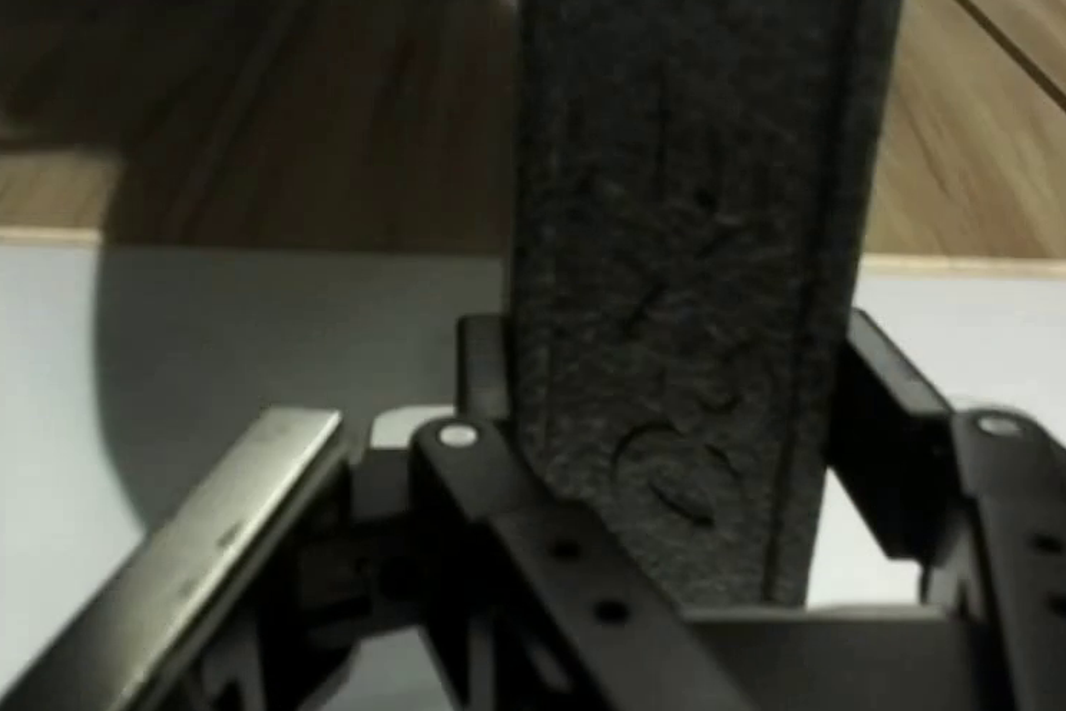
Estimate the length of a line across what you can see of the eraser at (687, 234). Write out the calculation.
Physical span ≈ 4.9 cm
Edge pixels: (513, 226), (861, 243)
Apparent span = sqrt((861 - 513)^2 + (243 - 226)^2) = 348 px
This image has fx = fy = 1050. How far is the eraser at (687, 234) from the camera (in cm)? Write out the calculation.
Distance from the camera = focal length * physical span / apparent span = 1050 * 4.9 / 348 = 14.8 cm
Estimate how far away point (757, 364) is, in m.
0.155
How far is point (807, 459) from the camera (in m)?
0.158
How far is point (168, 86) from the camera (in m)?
0.541
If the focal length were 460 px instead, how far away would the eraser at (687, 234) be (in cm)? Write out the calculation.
Distance from the camera = focal length * physical span / apparent span = 460 * 4.9 / 348 = 6.5 cm
